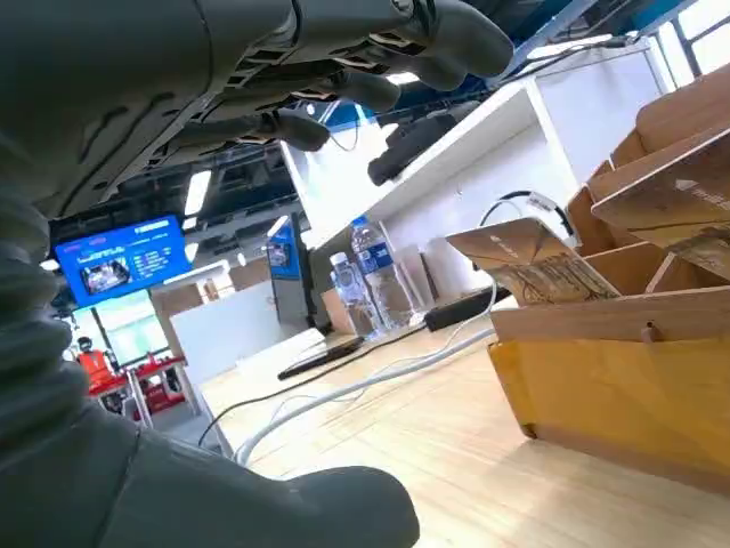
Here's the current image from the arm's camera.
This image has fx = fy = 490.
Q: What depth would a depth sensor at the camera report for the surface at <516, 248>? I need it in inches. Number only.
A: 7.2
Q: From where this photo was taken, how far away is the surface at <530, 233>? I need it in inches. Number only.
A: 6.6
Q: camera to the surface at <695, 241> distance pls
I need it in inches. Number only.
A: 4.8
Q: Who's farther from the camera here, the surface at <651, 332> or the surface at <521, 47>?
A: surface at <521, 47>
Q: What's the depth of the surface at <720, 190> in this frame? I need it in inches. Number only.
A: 3.9
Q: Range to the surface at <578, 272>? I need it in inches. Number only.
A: 6.8
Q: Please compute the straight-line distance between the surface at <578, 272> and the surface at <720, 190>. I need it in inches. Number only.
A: 3.0
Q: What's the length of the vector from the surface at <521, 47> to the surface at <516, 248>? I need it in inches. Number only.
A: 190.9
